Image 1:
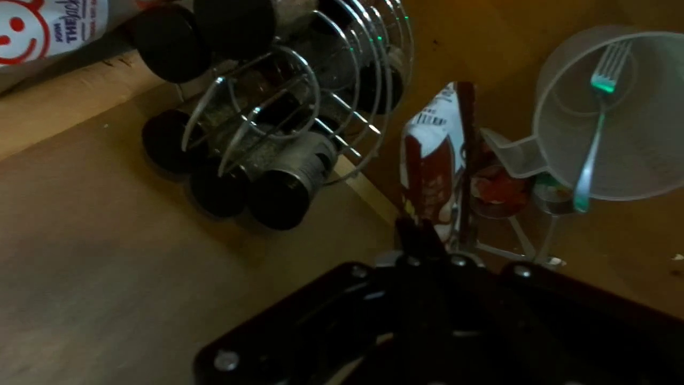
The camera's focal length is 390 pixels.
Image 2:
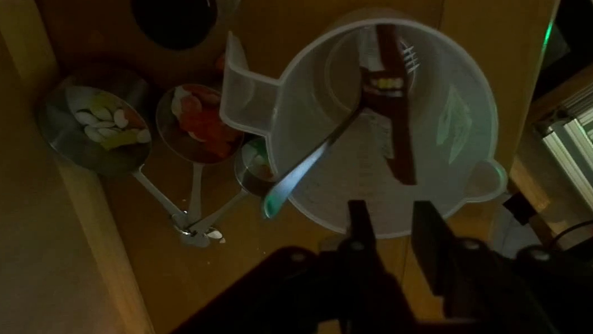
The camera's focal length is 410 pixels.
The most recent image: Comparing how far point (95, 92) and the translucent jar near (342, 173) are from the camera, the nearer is the translucent jar near (342, 173).
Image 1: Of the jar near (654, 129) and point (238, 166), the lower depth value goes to point (238, 166).
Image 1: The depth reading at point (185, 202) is 12.4 inches.
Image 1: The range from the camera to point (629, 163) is 13.0 inches.
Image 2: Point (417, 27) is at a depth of 7.5 inches.
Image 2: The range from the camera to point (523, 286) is 3.8 inches.
